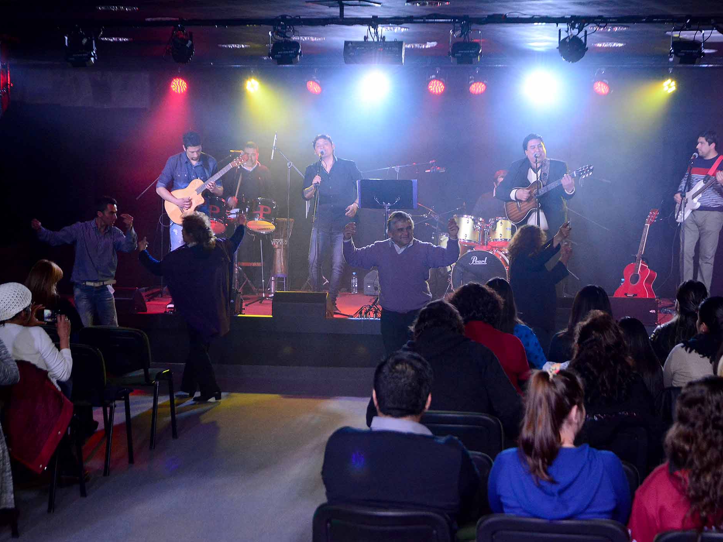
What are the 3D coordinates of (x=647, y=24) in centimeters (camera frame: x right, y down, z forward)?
(319, -276, 781)

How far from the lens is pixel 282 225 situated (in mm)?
9992

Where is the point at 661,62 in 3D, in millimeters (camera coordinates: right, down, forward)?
(4028, -2802, 9397)

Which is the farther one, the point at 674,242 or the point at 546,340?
the point at 674,242

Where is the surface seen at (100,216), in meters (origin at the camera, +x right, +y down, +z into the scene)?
(-2.50, -0.52, 6.68)

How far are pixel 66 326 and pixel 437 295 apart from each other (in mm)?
6242

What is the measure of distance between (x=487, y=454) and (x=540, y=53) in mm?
7760

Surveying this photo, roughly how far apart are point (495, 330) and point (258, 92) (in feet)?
26.1

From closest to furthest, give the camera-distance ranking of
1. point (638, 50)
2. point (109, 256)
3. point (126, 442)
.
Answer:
point (126, 442) < point (109, 256) < point (638, 50)

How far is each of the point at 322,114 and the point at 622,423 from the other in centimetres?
866

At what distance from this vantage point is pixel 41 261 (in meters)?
4.88

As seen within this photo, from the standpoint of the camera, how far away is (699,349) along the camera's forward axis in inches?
146

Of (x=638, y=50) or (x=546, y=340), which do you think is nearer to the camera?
(x=546, y=340)

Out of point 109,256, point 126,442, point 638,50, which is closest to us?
point 126,442

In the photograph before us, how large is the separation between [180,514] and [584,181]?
8415 mm

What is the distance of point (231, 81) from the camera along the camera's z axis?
10.5 meters

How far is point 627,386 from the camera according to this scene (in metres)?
3.09

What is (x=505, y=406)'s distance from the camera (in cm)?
322

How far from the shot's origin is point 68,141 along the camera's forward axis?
1049cm

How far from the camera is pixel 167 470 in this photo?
4602 mm

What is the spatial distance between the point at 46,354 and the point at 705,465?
324 centimetres

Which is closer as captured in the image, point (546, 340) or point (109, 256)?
point (546, 340)

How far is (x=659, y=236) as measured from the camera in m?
10.2
